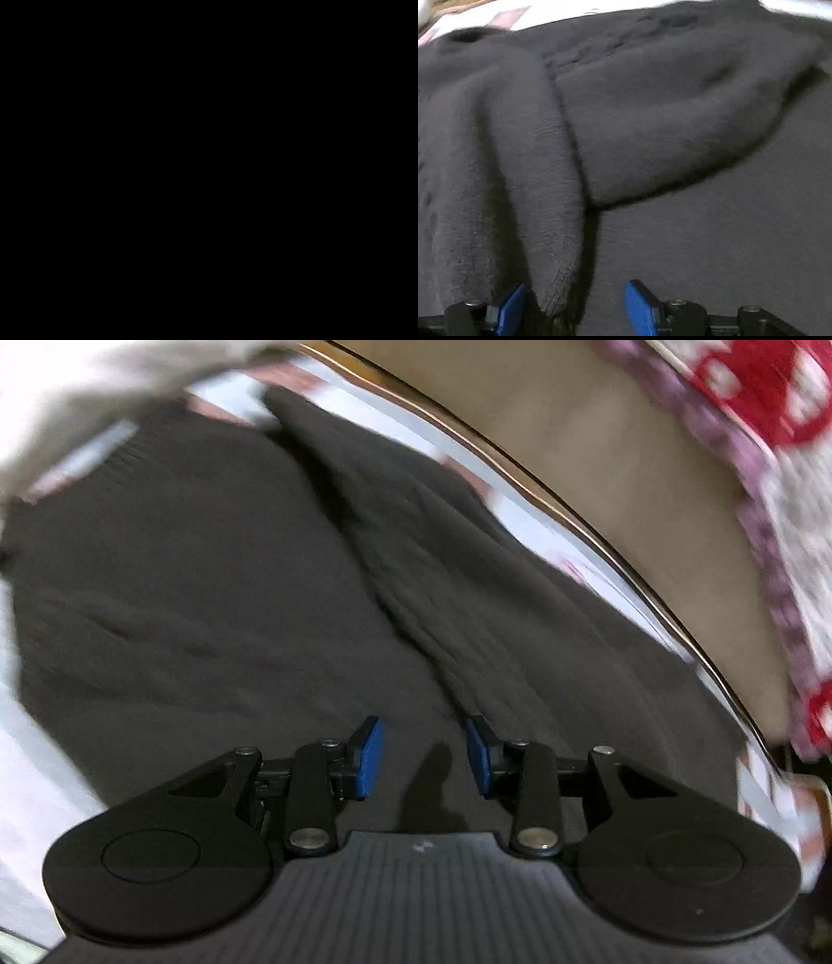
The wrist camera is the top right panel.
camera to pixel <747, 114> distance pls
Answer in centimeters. 19.5 centimeters.
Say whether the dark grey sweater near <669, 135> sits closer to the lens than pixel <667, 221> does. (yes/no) No.
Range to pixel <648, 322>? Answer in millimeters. 96 millimeters.
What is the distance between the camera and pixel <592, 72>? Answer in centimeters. 22.2 centimeters.
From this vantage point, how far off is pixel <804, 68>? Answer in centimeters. 21.2 centimeters.
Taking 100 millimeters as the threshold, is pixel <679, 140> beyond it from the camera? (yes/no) Yes.
